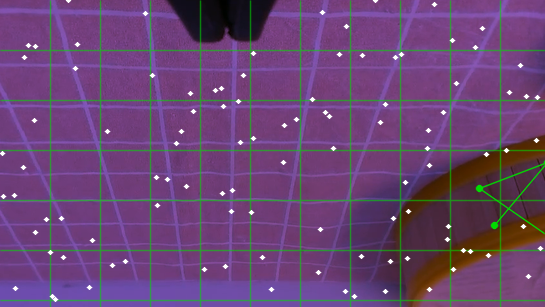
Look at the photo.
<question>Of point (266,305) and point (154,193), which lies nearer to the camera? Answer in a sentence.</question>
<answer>The closer one is point (154,193).</answer>
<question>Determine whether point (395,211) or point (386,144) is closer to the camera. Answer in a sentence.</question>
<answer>Point (386,144) is closer to the camera.</answer>
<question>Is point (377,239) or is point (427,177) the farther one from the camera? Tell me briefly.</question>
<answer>Point (377,239), by depth.</answer>
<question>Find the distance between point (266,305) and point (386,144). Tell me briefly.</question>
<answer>Best guess: 10.1 inches.</answer>
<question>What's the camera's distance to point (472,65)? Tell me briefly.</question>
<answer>14.0 inches or so.</answer>
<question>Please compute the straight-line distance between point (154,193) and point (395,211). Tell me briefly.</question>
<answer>Best guess: 8.0 inches.</answer>
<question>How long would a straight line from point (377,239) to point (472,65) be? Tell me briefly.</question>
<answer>Close to 9.0 inches.</answer>
